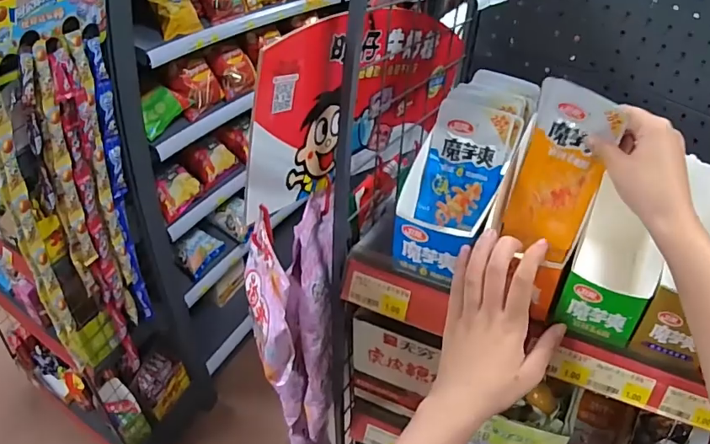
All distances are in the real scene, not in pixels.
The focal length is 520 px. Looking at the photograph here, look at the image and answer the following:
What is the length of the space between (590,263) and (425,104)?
0.837ft

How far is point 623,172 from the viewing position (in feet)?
1.146

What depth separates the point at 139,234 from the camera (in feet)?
4.037

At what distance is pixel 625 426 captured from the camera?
0.549 metres

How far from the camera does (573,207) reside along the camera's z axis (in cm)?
43.4

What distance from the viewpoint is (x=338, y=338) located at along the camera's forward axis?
0.582m

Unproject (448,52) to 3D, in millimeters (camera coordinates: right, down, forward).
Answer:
(100, -200, 579)

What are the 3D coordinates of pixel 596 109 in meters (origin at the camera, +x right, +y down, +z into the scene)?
(0.192, -0.098, 0.387)

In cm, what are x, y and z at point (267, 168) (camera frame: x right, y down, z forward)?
(-6.8, -4.2, 39.7)

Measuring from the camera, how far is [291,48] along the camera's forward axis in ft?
1.194

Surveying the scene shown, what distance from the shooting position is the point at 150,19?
45.24 inches

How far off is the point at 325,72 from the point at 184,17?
38.89 inches

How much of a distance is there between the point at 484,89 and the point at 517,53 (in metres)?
0.165

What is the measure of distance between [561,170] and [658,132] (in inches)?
4.13

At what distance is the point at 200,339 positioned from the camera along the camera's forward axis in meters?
1.654

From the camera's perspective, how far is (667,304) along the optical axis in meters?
0.357

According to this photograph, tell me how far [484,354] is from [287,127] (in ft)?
0.753

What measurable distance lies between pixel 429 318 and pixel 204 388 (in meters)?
1.440
